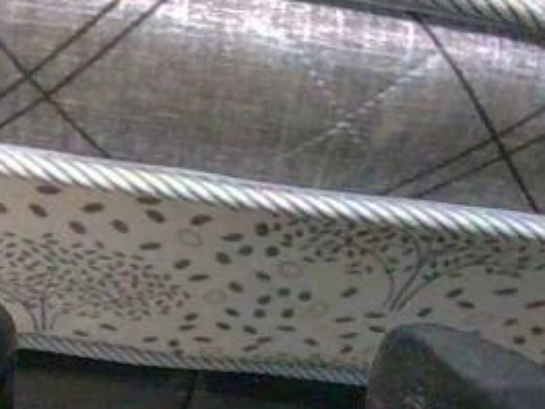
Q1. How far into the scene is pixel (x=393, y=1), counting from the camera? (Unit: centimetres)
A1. 25.8 cm.

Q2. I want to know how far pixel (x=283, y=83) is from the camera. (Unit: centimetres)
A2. 25.8 cm.

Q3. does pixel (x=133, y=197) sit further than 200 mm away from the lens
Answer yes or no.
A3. Yes.

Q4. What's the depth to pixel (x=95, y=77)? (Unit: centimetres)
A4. 25.2 cm.

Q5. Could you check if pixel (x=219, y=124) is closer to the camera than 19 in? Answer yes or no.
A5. Yes.

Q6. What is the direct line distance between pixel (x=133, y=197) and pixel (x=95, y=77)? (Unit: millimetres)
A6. 43 mm.

